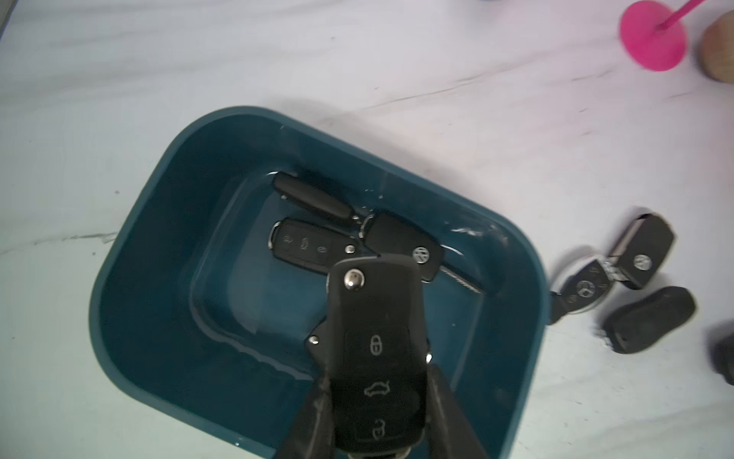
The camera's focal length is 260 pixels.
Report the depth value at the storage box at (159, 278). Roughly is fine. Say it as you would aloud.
Seventeen centimetres.
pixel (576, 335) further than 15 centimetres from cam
Yep.
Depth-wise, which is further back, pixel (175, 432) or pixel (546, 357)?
Pixel (546, 357).
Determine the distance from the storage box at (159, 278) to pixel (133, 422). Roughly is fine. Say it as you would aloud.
Eleven centimetres.
